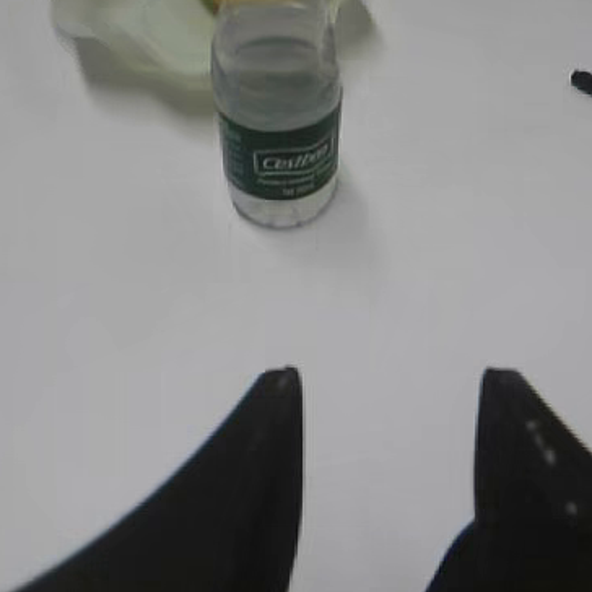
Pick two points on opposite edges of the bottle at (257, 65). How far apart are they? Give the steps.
Physical size ~ 5.6 cm
Edges: (212, 72), (333, 56)
Size in pixels = sqrt((333 - 212)**2 + (72 - 56)**2) = 122 px
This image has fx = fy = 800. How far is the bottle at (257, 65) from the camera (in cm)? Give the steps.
Depth = focal length * physical size / size in pixels = 800 * 5.6 / 122 = 36.7 cm
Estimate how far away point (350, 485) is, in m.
0.353
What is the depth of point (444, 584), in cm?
33.1
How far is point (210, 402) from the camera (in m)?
0.372
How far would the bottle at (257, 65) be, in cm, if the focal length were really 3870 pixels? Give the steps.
Depth = focal length * physical size / size in pixels = 3870 * 5.6 / 122 = 177.6 cm
